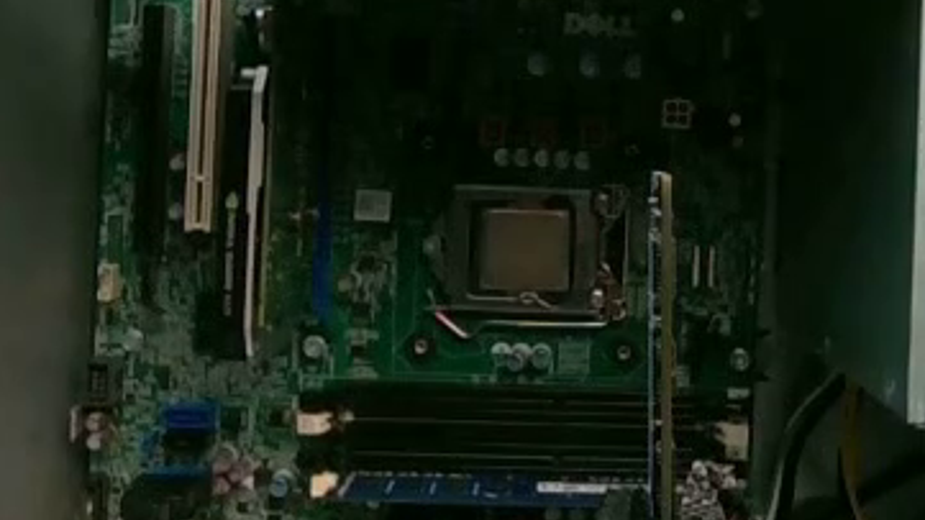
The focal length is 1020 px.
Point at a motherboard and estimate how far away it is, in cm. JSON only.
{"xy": [380, 288], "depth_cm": 37.3}
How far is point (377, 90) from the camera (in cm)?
37.4
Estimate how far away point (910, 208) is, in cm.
24.3
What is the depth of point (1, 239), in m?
0.312
